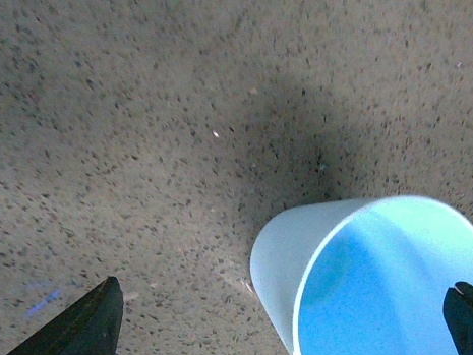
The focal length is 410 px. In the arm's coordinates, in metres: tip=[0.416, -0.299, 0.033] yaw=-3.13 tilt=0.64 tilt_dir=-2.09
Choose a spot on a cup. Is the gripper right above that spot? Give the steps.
Cup: pixel (353, 275)
Where the gripper would land: (187, 256)
Gap right in the picture: about 0.079 m
Gap up in the picture: about -0.009 m
Picture right, in the arm's axes = (cos(yaw), sin(yaw)) = (cos(-3.13), sin(-3.13)) = (-1.000, -0.012)
Picture up, in the arm's axes = (-sin(yaw), cos(yaw)) = (0.012, -1.000)
Move = gap right * picture right + gap up * picture up = 0.079 * (-1.000, -0.012) + (-0.009) * (0.012, -1.000) = (-0.079, 0.008) m
Goal = tip + move = (0.416, -0.299) + (-0.079, 0.008) = (0.337, -0.291) m
Length of the move = sqrt((-0.079)^2 + 0.008^2) = 0.079 m
Lined up (within 0.02 m)? 0.079 >= 0.02, so no
